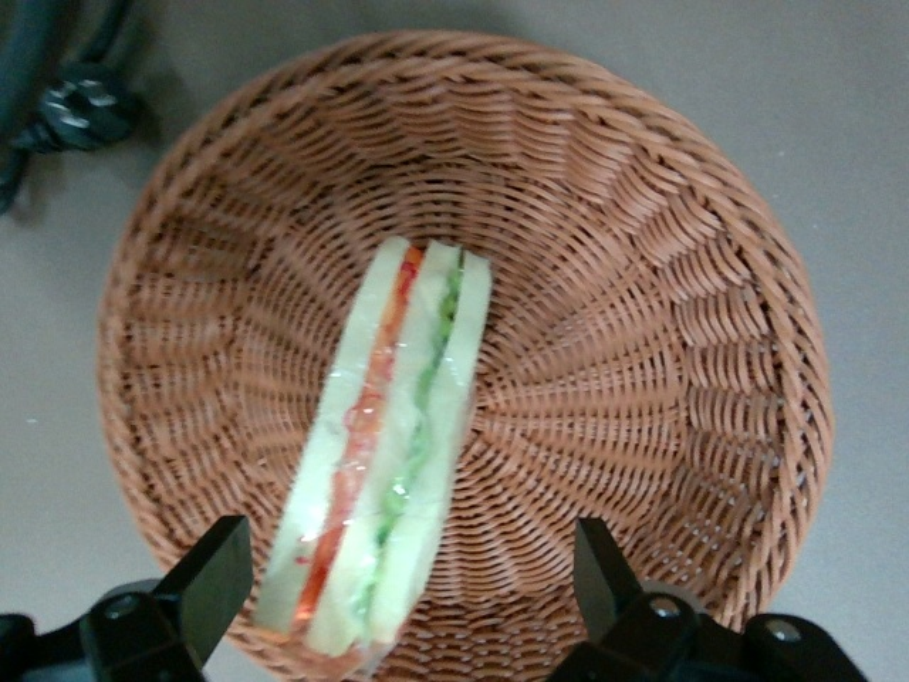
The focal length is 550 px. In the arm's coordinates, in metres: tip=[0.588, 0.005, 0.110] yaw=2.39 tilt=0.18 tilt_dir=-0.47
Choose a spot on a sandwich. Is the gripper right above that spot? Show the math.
Sandwich: pixel (388, 458)
Where the gripper would land: (427, 502)
Gap right in the picture ~ -0.013 m
Gap up in the picture ~ 0.014 m
Picture right, in the arm's axes = (cos(yaw), sin(yaw)) = (cos(2.39), sin(2.39)) = (-0.731, 0.683)
Picture up, in the arm's axes = (-sin(yaw), cos(yaw)) = (-0.683, -0.731)
Move = gap right * picture right + gap up * picture up = -0.013 * (-0.731, 0.683) + 0.014 * (-0.683, -0.731) = (0.000, -0.019) m
Target = tip + move = (0.588, 0.005) + (0.000, -0.019) = (0.588, -0.014) m
Distance to move = sqrt(0.000**2 + (-0.019)**2) = 0.019 m
Lined up (within 0.02 m)? 0.019 < 0.02, so yes
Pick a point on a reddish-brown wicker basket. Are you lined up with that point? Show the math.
Reddish-brown wicker basket: pixel (669, 355)
Where the gripper would land: (427, 502)
Gap right in the picture ~ 0.087 m
Gap up in the picture ~ 0.032 m
Picture right, in the arm's axes = (cos(yaw), sin(yaw)) = (cos(2.39), sin(2.39)) = (-0.731, 0.683)
Picture up, in the arm's axes = (-sin(yaw), cos(yaw)) = (-0.683, -0.731)
Move = gap right * picture right + gap up * picture up = 0.087 * (-0.731, 0.683) + 0.032 * (-0.683, -0.731) = (-0.085, 0.036) m
Target = tip + move = (0.588, 0.005) + (-0.085, 0.036) = (0.503, 0.041) m
Distance to move = sqrt((-0.085)**2 + 0.036**2) = 0.092 m
Lined up (within 0.02 m)? 0.092 >= 0.02, so no
